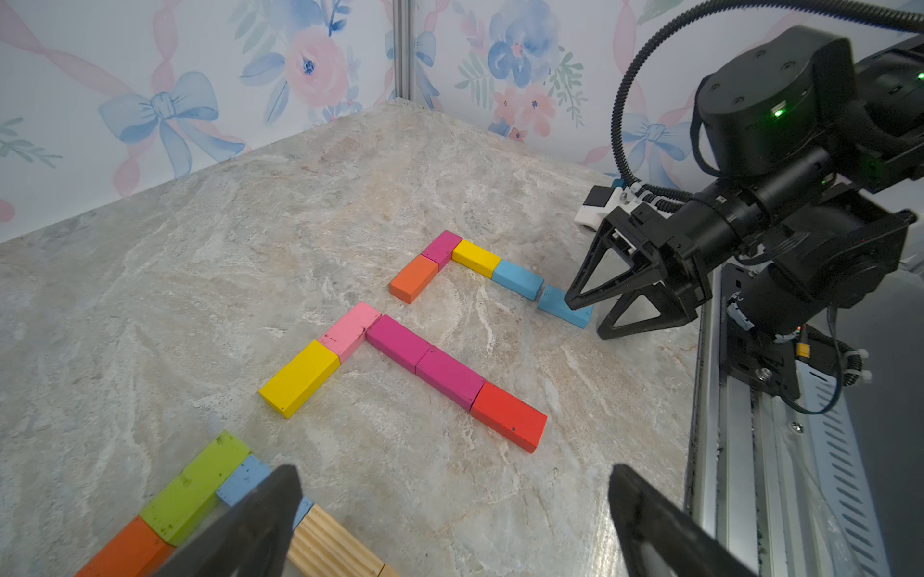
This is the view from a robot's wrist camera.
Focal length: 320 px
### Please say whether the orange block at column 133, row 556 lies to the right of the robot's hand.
No

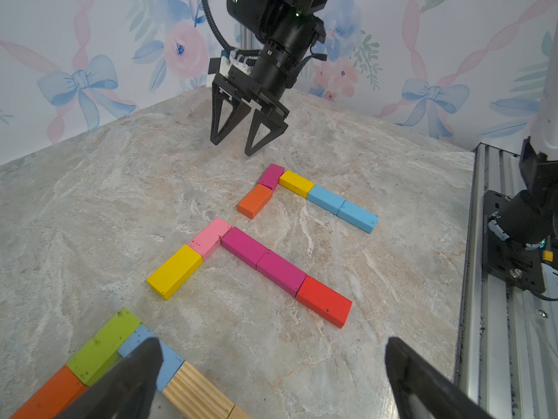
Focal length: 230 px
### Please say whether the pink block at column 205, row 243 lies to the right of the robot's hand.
No

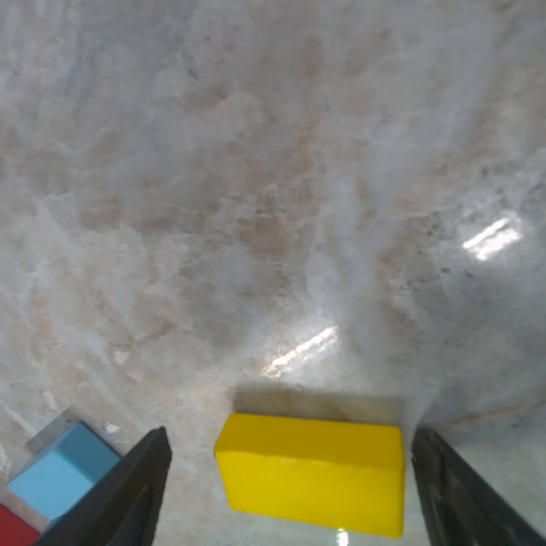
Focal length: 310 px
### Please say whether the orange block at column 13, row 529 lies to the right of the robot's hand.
No

